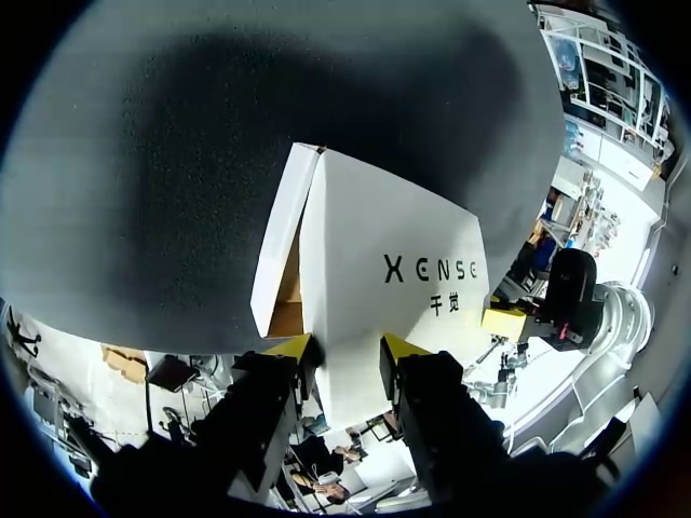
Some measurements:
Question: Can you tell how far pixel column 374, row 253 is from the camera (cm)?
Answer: Somewhere near 12.7 centimetres.

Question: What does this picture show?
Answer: It shows a wide-angle view of a two-fingered gripper with yellow tips at a white box on a dark table in a busy workspace.

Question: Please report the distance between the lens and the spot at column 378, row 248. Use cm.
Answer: The depth is 12.9 centimetres.

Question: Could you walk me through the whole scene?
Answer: A gripper with yellow-tipped fingers is at a white box with black lettering, which sits on a dark, rounded tabletop. Around the table is a cluttered room that looks like a workshop or lab, with shelves and assorted equipment. A white robotic arm is visible off to the right.

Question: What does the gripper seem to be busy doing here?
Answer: It seems to be handling a white cardboard box at the edge of a dark table.

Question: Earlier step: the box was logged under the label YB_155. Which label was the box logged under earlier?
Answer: The box was logged under the label YB_155.

